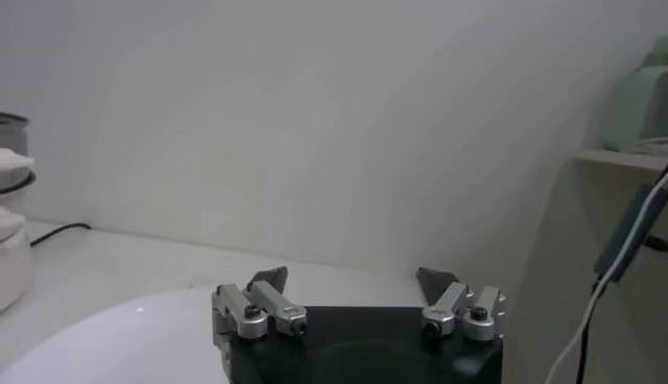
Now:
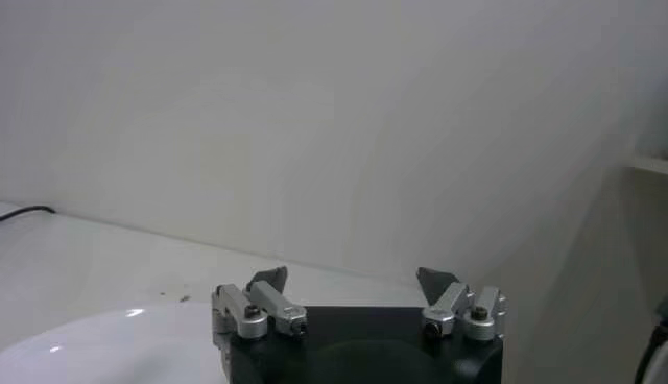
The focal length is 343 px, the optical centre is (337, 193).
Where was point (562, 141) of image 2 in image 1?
[519, 140]
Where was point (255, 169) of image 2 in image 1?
[260, 180]
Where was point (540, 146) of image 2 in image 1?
[501, 146]
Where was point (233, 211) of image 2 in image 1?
[243, 218]
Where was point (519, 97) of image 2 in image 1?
[479, 106]
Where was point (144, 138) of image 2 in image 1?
[164, 159]
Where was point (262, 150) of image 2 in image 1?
[266, 164]
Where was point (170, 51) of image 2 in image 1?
[185, 85]
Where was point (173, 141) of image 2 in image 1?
[190, 160]
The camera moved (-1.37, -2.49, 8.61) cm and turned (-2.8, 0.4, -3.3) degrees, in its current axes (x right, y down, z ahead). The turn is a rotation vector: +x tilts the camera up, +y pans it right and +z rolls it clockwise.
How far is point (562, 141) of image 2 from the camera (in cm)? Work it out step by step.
In image 1: (519, 140)
Lens distortion: small
With the camera's turn undone = (519, 140) rotated by (2.8, -0.4, 3.3) degrees = (521, 134)
Parallax in x = 521 - 562 = -41 px
Pixels from centre = 521 - 337 = 184 px
Depth = (focal length · move right - pixels from centre · move ahead) / parallax = (343 · (-1.37) - 184 · 8.61) / (-41) = (-469.91 - 1584.24) / (-41) = -2054.15 / (-41) = 50.1 cm
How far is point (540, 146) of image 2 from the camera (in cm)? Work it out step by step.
In image 1: (501, 146)
Lens distortion: small
With the camera's turn undone = (501, 146) rotated by (2.8, -0.4, 3.3) degrees = (502, 139)
Parallax in x = 502 - 540 = -38 px
Pixels from centre = 502 - 337 = 165 px
Depth = (focal length · move right - pixels from centre · move ahead) / parallax = (343 · (-1.37) - 165 · 8.61) / (-38) = (-469.91 - 1420.65) / (-38) = -1890.56 / (-38) = 49.8 cm
